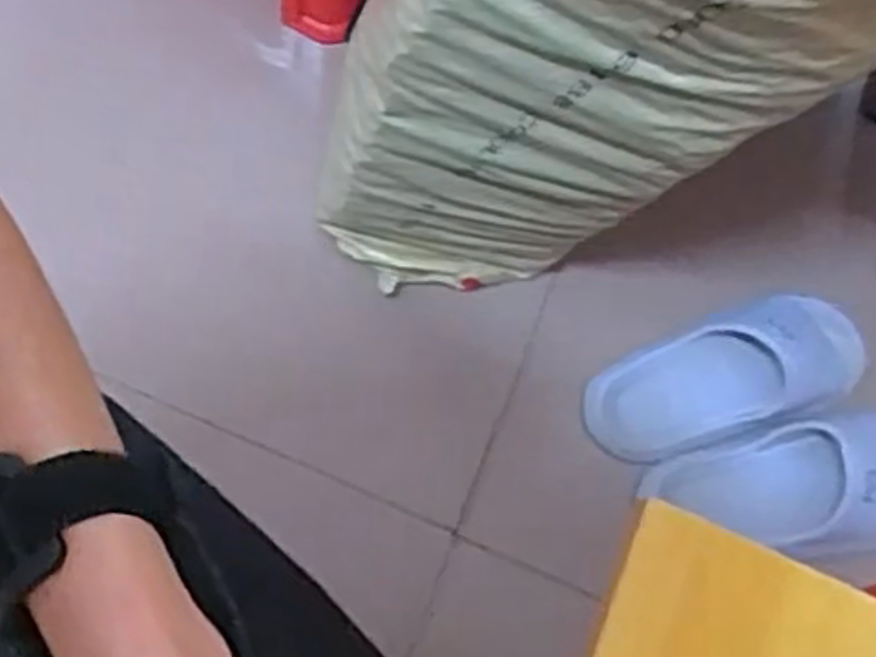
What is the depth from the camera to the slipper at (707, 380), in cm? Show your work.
Edge pixels: (582, 423), (859, 334)
Physical size parallel to the image plane ≈ 23.4 cm
Size in the image = √((859 - 582)² + (423 - 334)²) = 291 px
Focal length ≈ 1090 px
Depth = focal length · physical size / size in the image = 1090 · 23.4 / 291 = 87.6 cm
